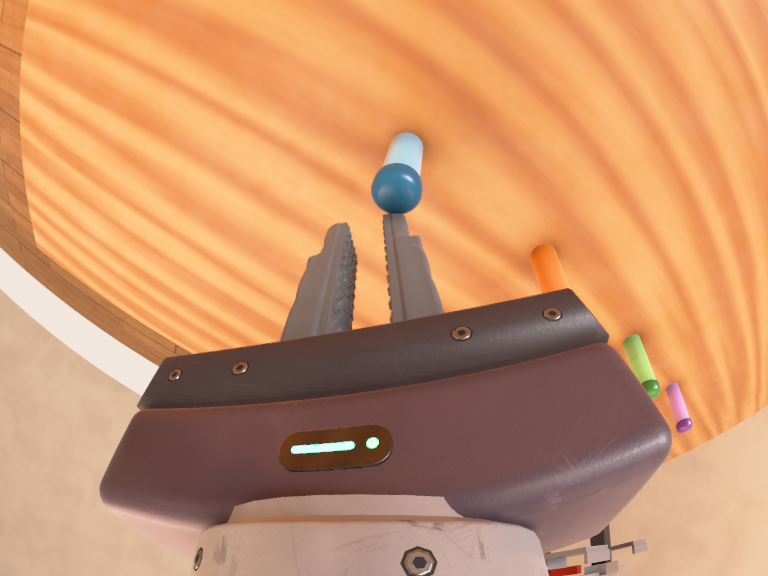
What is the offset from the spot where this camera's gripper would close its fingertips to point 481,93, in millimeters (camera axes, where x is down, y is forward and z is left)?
(-95, 1, -69)

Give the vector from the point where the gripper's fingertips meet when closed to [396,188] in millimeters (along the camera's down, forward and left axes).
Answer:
(-21, -23, -14)

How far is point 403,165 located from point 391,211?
0.079ft

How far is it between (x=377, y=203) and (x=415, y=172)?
2.5cm

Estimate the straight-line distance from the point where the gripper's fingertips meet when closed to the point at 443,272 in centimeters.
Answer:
12.0

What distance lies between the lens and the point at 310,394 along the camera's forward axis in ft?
0.206

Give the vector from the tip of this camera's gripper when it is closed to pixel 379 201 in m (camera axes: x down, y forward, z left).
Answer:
(-0.016, -0.017, -0.006)

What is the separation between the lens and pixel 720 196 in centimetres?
18.3

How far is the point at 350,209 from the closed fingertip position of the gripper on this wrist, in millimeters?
83

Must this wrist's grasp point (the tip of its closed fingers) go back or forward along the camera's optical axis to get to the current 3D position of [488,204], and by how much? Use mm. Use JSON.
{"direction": "forward", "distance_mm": 54}

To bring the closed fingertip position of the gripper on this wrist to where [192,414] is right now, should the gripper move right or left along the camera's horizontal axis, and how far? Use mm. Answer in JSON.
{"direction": "left", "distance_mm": 33}

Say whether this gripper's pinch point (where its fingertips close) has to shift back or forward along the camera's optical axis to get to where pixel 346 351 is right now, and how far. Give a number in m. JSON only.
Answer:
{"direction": "back", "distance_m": 0.112}

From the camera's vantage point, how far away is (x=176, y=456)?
52mm

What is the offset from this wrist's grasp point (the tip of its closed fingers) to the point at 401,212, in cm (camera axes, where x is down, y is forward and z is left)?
(-1.1, -1.3, -1.7)

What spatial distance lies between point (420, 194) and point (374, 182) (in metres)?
0.024

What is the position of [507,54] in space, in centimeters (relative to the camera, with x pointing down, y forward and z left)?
(-14.2, 16.4, -7.5)

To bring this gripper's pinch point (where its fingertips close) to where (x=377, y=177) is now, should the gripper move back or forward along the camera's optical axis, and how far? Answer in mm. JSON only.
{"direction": "back", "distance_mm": 22}

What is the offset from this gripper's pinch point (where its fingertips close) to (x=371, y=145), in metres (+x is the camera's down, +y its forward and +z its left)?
(-0.070, 0.037, 0.001)

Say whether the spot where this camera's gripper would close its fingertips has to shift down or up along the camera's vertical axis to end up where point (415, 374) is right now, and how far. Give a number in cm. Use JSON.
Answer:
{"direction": "down", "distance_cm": 4.3}

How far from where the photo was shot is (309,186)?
0.248 m
